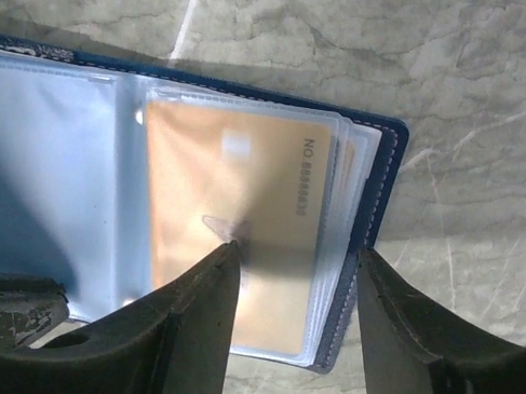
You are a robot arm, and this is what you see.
Question: How much more forward travel do the fingers need to be level with the tan credit card at (237, 161)?
Answer: 0.7 inches from the fingertips.

Question: To get my fingers lined up with the tan credit card at (237, 161), which way and how far do I move sideways?
Answer: Should be 0.7 inches to the left.

Question: aligned with the card holder at (62, 179) within 1.3 inches? (Y/N)
Answer: N.

Question: How deep is the card holder at (62, 179) relative to the fingertips, in the gripper's pointing direction?
Answer: Roughly 0.6 inches.

